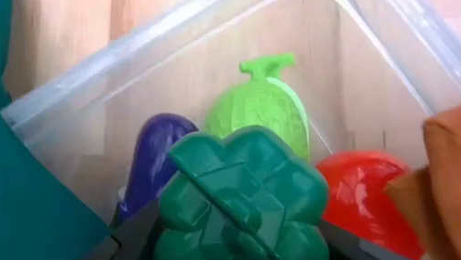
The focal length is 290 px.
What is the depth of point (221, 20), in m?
0.179
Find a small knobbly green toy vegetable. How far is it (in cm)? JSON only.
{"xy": [241, 256], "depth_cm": 6.5}
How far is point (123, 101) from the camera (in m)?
0.177
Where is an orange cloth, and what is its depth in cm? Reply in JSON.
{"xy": [436, 195], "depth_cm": 8.5}
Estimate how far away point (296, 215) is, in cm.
6.6
